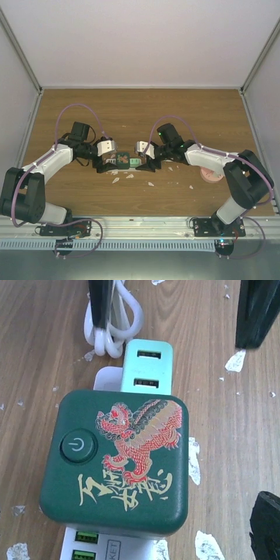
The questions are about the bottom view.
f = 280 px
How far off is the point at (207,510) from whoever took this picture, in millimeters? 192 mm
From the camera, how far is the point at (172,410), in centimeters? 11.8 cm
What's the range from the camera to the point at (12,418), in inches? 8.3 in
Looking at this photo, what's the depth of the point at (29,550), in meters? 0.174 m
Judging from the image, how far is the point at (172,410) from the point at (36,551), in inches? 5.1 in
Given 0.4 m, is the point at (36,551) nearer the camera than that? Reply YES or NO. YES
